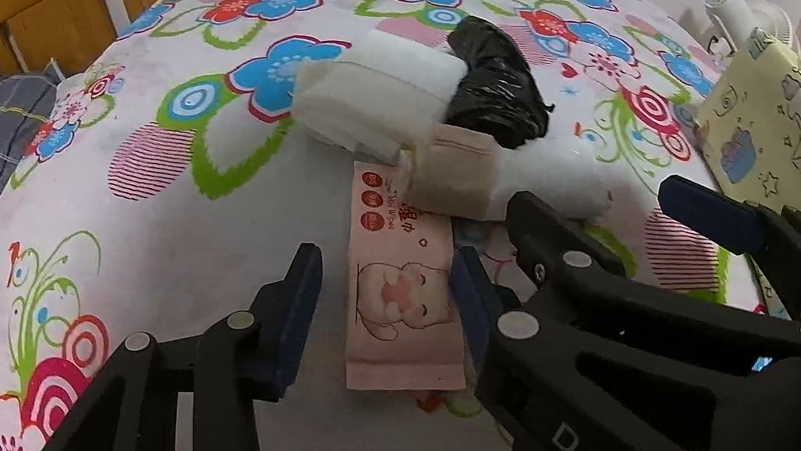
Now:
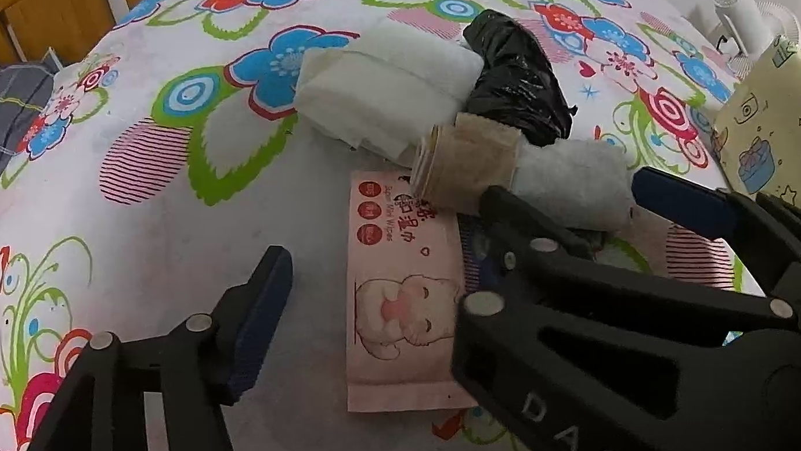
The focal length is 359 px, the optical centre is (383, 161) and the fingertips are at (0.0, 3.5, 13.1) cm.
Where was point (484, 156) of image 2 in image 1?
[467, 160]
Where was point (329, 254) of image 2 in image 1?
[329, 242]
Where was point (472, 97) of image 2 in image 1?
[454, 97]
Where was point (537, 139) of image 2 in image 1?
[515, 134]
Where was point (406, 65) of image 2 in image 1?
[395, 72]
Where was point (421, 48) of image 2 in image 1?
[410, 56]
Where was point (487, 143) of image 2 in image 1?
[466, 148]
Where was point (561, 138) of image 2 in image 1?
[539, 135]
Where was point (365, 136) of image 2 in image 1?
[359, 140]
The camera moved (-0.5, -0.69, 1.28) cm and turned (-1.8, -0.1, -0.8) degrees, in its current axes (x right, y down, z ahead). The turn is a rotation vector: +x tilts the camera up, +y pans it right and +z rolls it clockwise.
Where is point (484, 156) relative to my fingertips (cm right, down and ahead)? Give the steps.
Same point in image 1: (467, 160)
Lens distortion: too large to triangulate
Depth by eye ≈ 12.3 cm
Right of the camera = (x - centre x) · depth / focal length = (484 - 383) · 12.3 / 359 = 3.5 cm
Down from the camera = (y - centre y) · depth / focal length = (156 - 161) · 12.3 / 359 = -0.2 cm
Offset = (right, down, depth) - fingertips = (3.5, -0.2, 12.3) - (0.0, 3.5, 13.1) = (3.5, -3.7, -0.8) cm
Between the fingers? no
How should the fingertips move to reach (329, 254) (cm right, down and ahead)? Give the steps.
Same point in image 1: (329, 242)
Lens distortion: small
With the camera's turn undone = (329, 242) rotated by (1.8, 0.1, 0.8) degrees = (329, 229)
Disparity in y = 229 - 254 = -25 px
Pixels from centre = 229 - 161 = 68 px
Depth = (focal length · move down - pixels from centre · move ahead) / disparity = (359 · (-0.69) - 68 · 1.28) / (-25) = (-247.71 - 87.04) / (-25) = -334.75 / (-25) = 13.4 cm
Right of the camera ≈ -2.1 cm
Down from the camera ≈ 3.6 cm
Offset = (right, down, depth) - fingertips = (-2.1, 3.6, 13.4) - (0.0, 3.5, 13.1) = (-2.1, 0.1, 0.3) cm
Between the fingers? maybe
